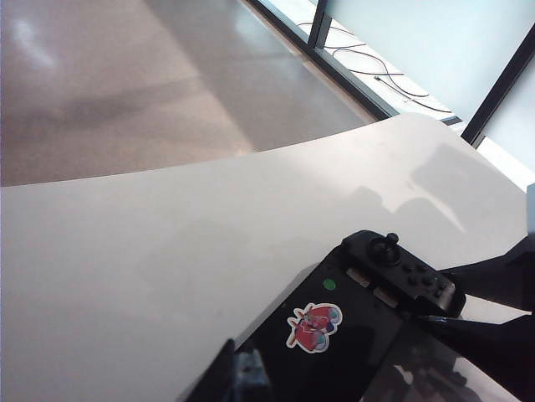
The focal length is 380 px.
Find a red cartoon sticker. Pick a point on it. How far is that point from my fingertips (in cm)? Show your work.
Where the fingertips would meet: at (237, 354), depth ≈ 9.5 cm
Red cartoon sticker: at (318, 322), depth ≈ 27.9 cm
Forward = object depth - fingertip depth = 27.9 - 9.5 = 18.4 cm
Right of the fingertips ≈ 4.2 cm
Down from the fingertips ≈ 5.0 cm
Straight-line distance = √(forward² + right² + down²) = √(18.4² + 4.2² + 5.0²) = 19.5 cm
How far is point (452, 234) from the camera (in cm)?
41.2
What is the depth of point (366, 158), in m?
0.47
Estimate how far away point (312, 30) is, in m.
2.14
